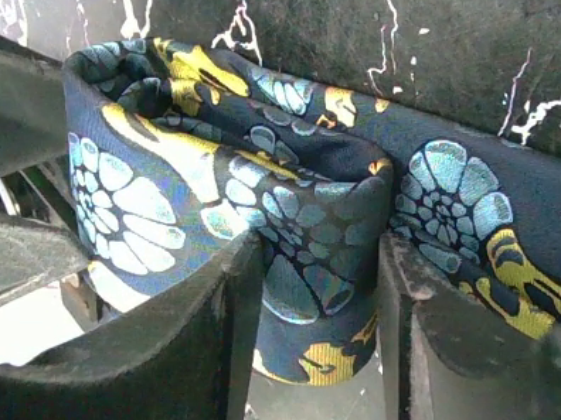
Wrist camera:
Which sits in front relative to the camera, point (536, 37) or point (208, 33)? point (536, 37)
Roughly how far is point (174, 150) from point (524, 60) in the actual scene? 8.1 cm
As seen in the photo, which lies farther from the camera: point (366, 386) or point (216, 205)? point (366, 386)
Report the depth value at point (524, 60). 11.4 cm
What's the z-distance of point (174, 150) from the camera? 14.7 cm
